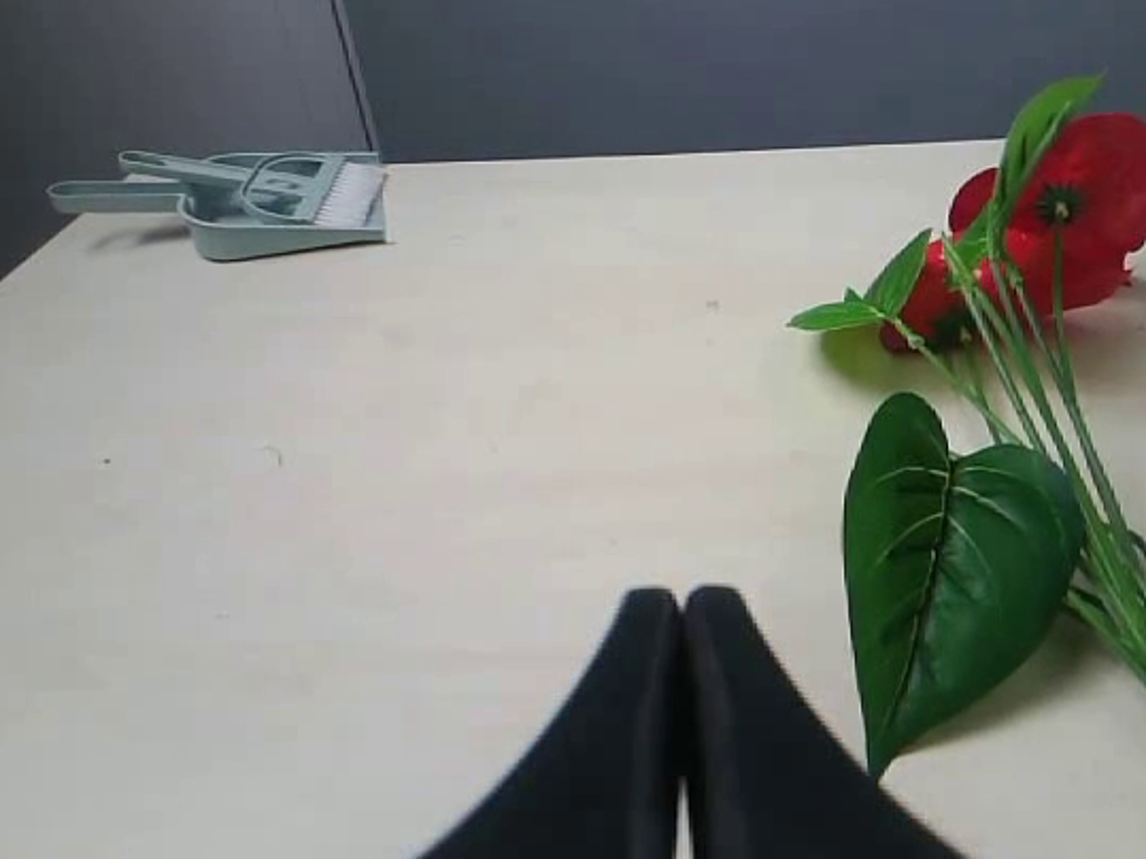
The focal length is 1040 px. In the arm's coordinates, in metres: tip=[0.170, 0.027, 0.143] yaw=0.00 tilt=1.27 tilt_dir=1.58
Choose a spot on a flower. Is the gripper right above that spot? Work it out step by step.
Flower: at (1068, 200)
Spot straight below the gripper: below the image
Gap right in the image ≈ 0.163 m
Gap up in the image ≈ 0.321 m
Image right, in the arm's axes = (cos(yaw), sin(yaw)) = (cos(0.00), sin(0.00)) = (1.000, 0.000)
Image up, in the arm's axes = (-sin(yaw), cos(yaw)) = (0.000, 1.000)
Move = gap right × image right + gap up × image up = 0.163 × (1.000, 0.000) + 0.321 × (0.000, 1.000) = (0.163, 0.321) m
Target = tip + move = (0.170, 0.027) + (0.163, 0.321) = (0.333, 0.348) m
Distance to move = √(0.163² + 0.321²) = 0.360 m
Lined up (within 0.02 m)? 0.360 ≥ 0.02, so no
